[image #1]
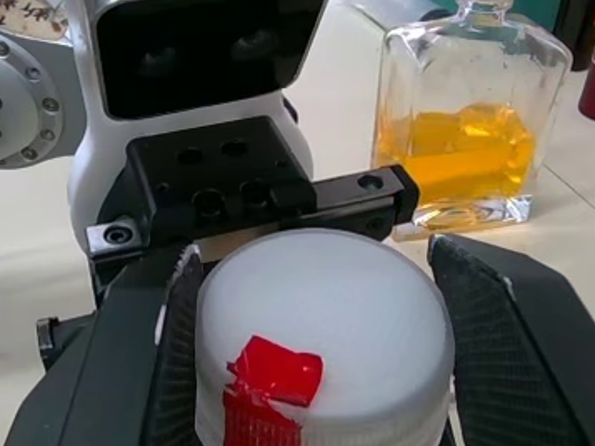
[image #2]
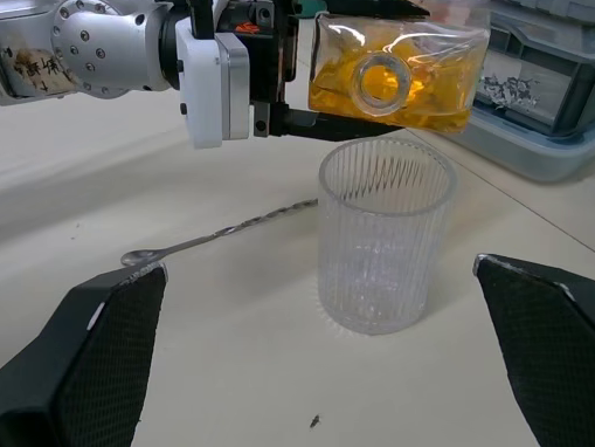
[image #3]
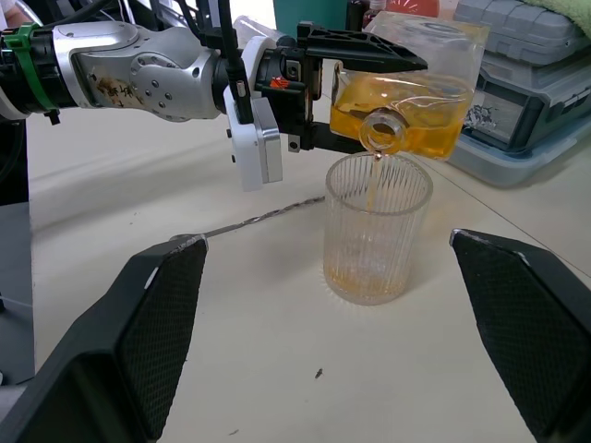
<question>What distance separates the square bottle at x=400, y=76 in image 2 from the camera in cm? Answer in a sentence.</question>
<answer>The estimated depth of the square bottle at x=400, y=76 in image 2 from the camera is 21.8 cm.</answer>
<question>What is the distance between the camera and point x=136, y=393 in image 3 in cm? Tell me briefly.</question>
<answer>Point x=136, y=393 in image 3 sits 6.2 cm from the camera.</answer>
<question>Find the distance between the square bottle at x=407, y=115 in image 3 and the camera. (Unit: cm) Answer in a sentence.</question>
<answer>The distance from the camera to the square bottle at x=407, y=115 in image 3 is 23.0 cm.</answer>
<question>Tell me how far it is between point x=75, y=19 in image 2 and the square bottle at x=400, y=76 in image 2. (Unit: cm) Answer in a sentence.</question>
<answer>A string stretched from point x=75, y=19 in image 2 to the square bottle at x=400, y=76 in image 2 would measure 17.6 cm.</answer>
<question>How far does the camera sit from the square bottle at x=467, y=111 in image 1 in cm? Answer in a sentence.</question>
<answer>Seen from the camera, the square bottle at x=467, y=111 in image 1 lies at a depth of 36.3 cm.</answer>
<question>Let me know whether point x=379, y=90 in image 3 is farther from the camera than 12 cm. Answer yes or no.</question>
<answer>Yes</answer>
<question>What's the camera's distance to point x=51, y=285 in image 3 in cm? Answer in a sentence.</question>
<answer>By my estimate, point x=51, y=285 in image 3 is 28.4 cm from the camera.</answer>
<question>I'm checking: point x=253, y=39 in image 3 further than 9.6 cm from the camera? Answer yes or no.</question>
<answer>Yes</answer>
